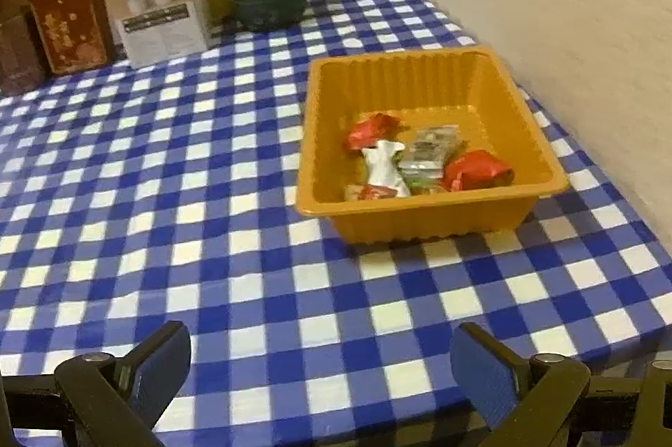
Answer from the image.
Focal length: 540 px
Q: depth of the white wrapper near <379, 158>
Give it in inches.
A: Estimated at 19.9 in.
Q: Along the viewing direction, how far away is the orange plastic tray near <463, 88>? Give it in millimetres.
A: Maybe 599 mm.
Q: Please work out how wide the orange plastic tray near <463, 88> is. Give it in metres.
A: Looks like 0.213 m.
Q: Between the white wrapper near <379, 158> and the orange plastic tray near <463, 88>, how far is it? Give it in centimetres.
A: About 17.2 cm.
